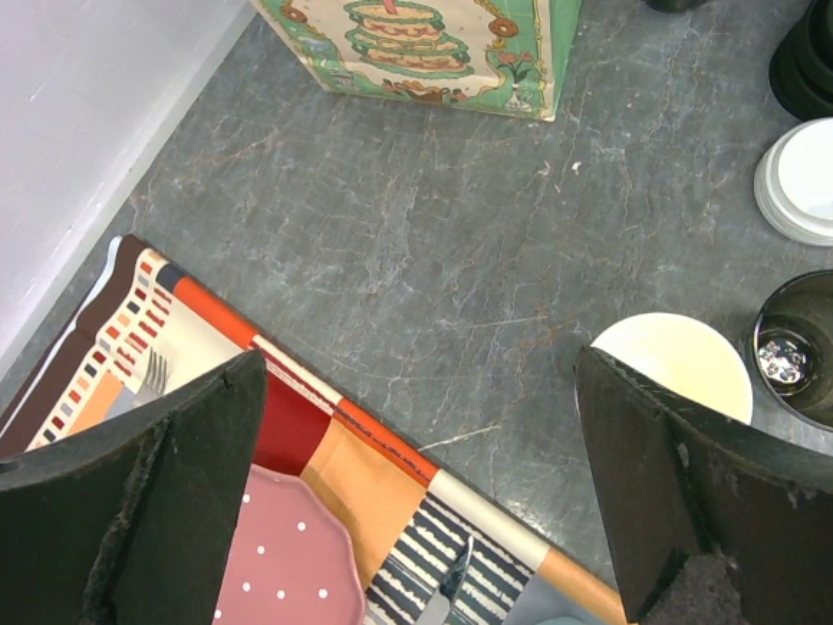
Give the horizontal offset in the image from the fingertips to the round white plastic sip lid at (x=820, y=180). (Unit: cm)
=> The lateral shift required before the jaws line up with the round white plastic sip lid at (x=820, y=180) is 26.8 centimeters right.
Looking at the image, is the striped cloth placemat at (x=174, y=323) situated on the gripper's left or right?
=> To reach the striped cloth placemat at (x=174, y=323), the hand has to go left.
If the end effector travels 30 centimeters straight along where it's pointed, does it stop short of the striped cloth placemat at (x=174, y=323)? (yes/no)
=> no
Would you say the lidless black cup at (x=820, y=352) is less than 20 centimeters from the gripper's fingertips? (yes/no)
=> no
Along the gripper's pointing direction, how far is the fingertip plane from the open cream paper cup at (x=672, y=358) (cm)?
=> The fingertips would draw even with the open cream paper cup at (x=672, y=358) after a forward move of 8.8 centimeters.
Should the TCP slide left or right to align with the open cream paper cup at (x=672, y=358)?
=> Relative to the gripper, the open cream paper cup at (x=672, y=358) is on the right.
